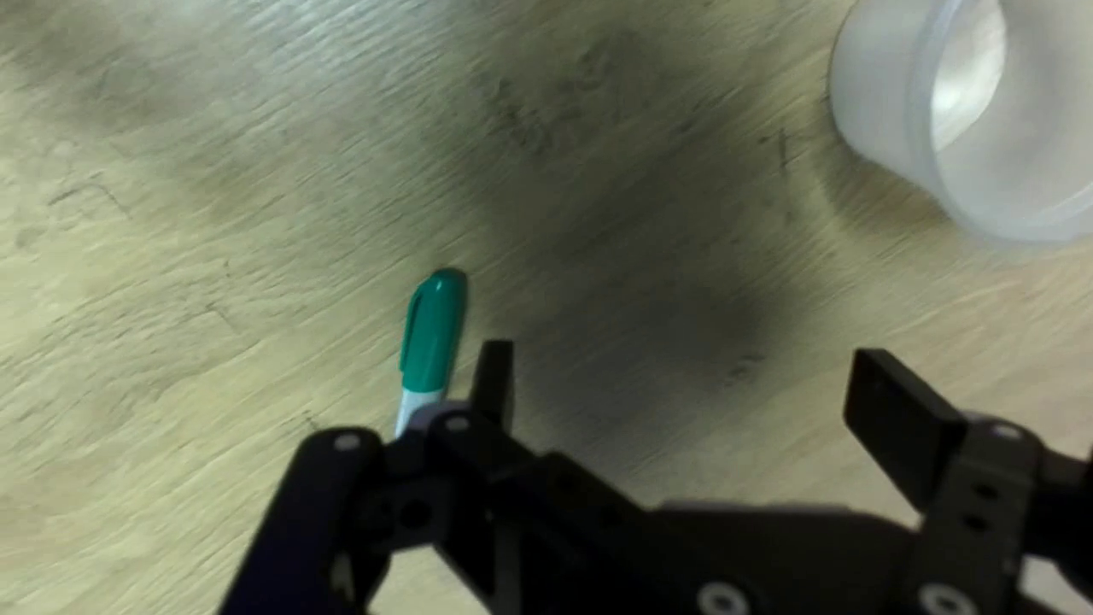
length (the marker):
6 cm
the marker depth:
26 cm
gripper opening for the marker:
2 cm
